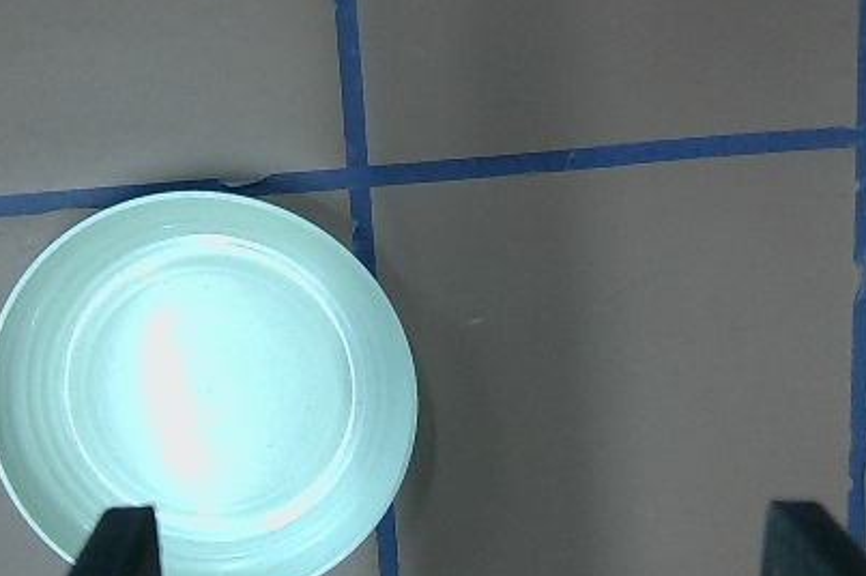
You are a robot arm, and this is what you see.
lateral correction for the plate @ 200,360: left
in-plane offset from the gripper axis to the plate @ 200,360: left: 10.7 cm, then down: 6.2 cm
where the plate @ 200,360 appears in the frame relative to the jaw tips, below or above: above
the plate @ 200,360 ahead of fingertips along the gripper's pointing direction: 31.1 cm
